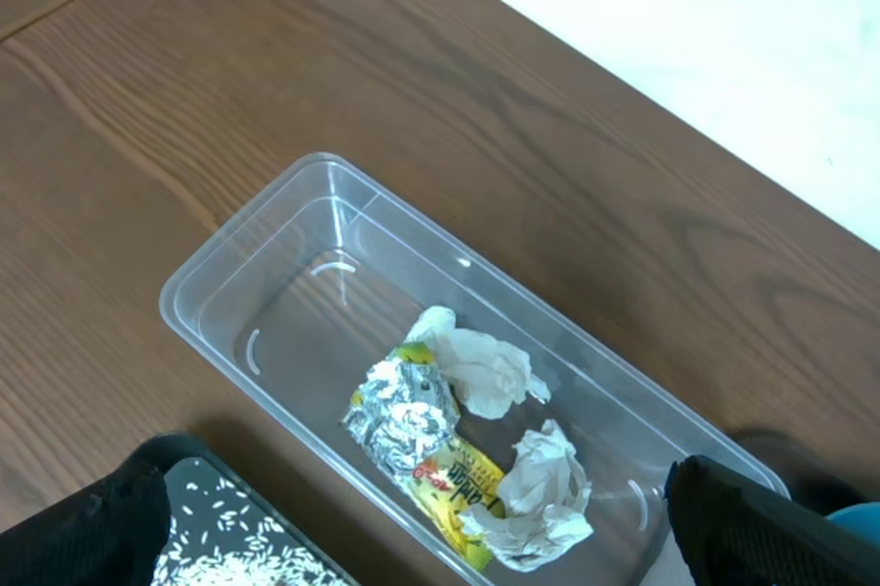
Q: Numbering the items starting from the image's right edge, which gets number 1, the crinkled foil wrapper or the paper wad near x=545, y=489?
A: The paper wad.
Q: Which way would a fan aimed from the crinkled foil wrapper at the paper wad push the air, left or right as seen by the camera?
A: Right.
